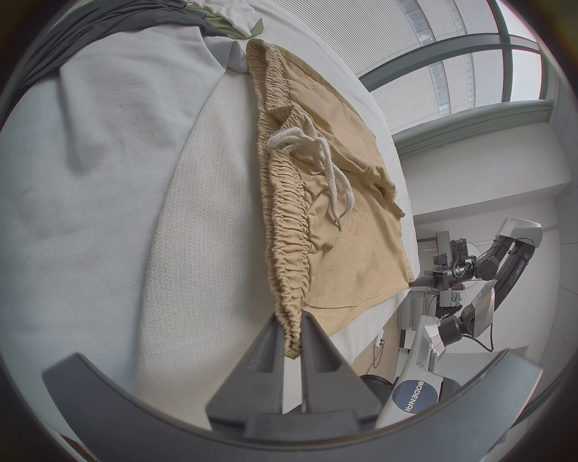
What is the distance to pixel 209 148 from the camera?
10.3 cm

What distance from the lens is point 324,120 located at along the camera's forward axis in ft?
0.550

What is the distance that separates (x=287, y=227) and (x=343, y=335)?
18.4 cm

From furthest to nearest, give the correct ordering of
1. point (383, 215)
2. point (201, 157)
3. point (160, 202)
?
point (383, 215) > point (201, 157) > point (160, 202)

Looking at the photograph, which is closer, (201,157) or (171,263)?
(171,263)

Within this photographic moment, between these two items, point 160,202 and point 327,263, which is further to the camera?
point 327,263

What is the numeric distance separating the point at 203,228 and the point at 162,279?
4.0cm

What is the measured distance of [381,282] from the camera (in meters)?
0.263

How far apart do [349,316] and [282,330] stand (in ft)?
0.506

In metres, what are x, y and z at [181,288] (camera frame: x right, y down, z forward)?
(-0.063, 0.034, 0.078)

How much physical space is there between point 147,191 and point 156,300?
0.061 meters

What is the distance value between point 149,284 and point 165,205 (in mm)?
48

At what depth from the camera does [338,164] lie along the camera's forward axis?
0.192 metres

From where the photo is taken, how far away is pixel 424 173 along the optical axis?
4.596 feet

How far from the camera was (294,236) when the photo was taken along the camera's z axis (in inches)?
3.75

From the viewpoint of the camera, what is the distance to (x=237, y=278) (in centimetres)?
10.3

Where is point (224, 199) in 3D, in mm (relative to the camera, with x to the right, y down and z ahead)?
(-46, -23, 107)

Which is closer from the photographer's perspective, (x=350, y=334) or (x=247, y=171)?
(x=247, y=171)

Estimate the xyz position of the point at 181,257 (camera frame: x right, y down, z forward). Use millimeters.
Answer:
(-64, 16, 82)

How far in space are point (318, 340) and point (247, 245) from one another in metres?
0.078

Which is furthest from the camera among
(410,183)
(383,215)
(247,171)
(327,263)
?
(410,183)

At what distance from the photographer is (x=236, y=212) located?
111 mm

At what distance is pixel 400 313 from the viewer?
67.78 inches
